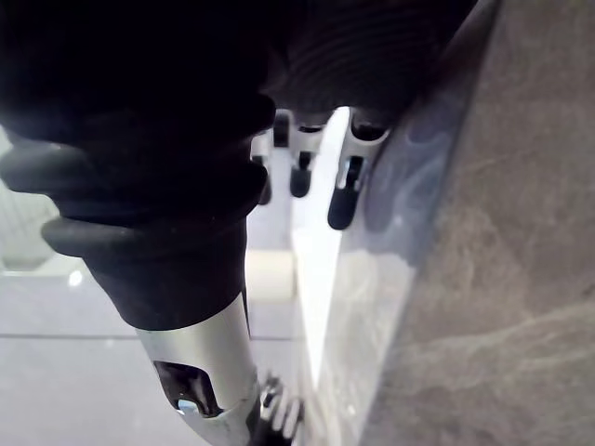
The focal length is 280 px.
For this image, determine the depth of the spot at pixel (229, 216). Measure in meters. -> 0.070m
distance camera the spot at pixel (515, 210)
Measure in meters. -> 0.083m
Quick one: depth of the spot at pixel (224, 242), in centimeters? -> 7.3cm
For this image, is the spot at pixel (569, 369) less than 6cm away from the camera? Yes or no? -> no
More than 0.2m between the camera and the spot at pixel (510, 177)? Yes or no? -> no
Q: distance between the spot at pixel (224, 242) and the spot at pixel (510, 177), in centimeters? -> 8.1cm
